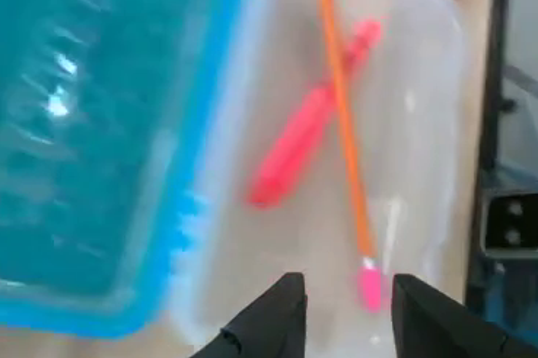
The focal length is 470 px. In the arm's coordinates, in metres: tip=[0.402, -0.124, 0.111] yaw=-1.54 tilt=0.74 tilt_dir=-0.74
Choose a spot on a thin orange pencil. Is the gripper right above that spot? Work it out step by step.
Thin orange pencil: at (340, 102)
Spot straight below the gripper: (187, 294)
Gap right in the picture ≈ 0.083 m
Gap up in the picture ≈ 0.109 m
Picture right, in the arm's axes = (cos(yaw), sin(yaw)) = (cos(-1.54), sin(-1.54)) = (0.031, -1.000)
Picture up, in the arm's axes = (-sin(yaw), cos(yaw)) = (1.000, 0.031)
Move = gap right × picture right + gap up × picture up = 0.083 × (0.031, -1.000) + 0.109 × (1.000, 0.031) = (0.112, -0.080) m
Goal = tip + move = (0.402, -0.124) + (0.112, -0.080) = (0.514, -0.204) m
Length of the move = √(0.112² + (-0.080)²) = 0.138 m
Lined up (within 0.02 m)? 0.138 ≥ 0.02, so no
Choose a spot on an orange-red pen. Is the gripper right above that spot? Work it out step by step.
Orange-red pen: at (309, 121)
Spot straight below the gripper: (187, 294)
Gap right in the picture ≈ 0.063 m
Gap up in the picture ≈ 0.094 m
Picture right, in the arm's axes = (cos(yaw), sin(yaw)) = (cos(-1.54), sin(-1.54)) = (0.031, -1.000)
Picture up, in the arm's axes = (-sin(yaw), cos(yaw)) = (1.000, 0.031)
Move = gap right × picture right + gap up × picture up = 0.063 × (0.031, -1.000) + 0.094 × (1.000, 0.031) = (0.096, -0.060) m
Goal = tip + move = (0.402, -0.124) + (0.096, -0.060) = (0.498, -0.184) m
Length of the move = √(0.096² + (-0.060)²) = 0.113 m
Lined up (within 0.02 m)? 0.113 ≥ 0.02, so no
